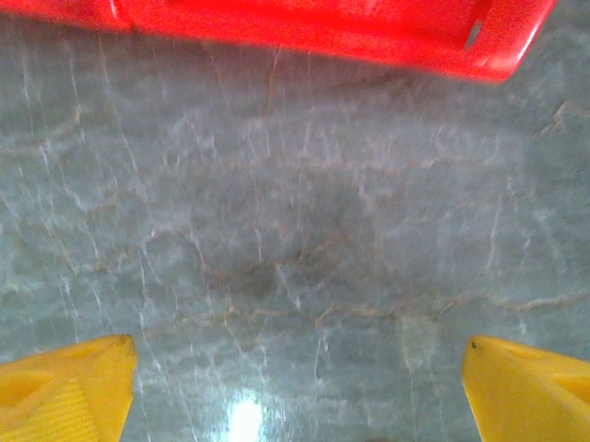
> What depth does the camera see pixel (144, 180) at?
14.5 centimeters.
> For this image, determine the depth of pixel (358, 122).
13.7 centimeters.
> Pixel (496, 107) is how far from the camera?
13.2 centimeters.
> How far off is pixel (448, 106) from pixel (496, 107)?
1.7 centimeters.
